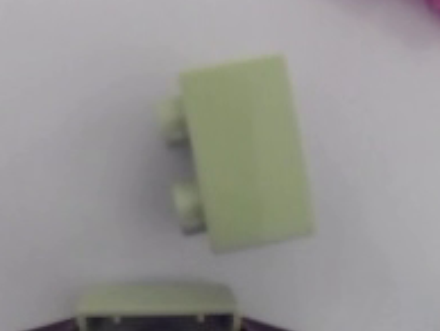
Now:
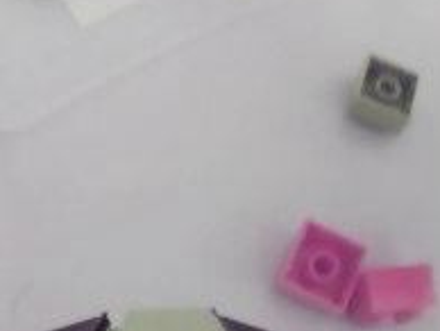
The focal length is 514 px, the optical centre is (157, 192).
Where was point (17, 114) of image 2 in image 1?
out of view
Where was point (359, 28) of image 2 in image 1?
out of view
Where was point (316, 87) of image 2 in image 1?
out of view
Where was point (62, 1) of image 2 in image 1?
out of view
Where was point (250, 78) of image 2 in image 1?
out of view
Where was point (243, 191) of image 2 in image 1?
out of view
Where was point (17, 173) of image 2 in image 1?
out of view
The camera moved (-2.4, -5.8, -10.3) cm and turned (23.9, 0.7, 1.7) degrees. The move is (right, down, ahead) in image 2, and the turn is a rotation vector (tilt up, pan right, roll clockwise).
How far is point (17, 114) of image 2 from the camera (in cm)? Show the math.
Match in image 1: out of view, so can't triangulate
Depth by eye: about 25.9 cm
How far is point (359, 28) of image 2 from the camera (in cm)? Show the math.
Match in image 1: out of view, so can't triangulate
Depth by eye: about 28.1 cm
